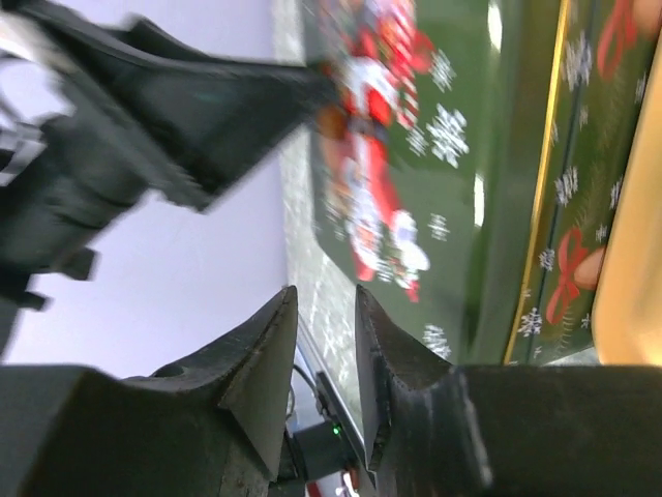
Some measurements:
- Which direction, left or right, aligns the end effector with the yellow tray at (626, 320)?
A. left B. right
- B
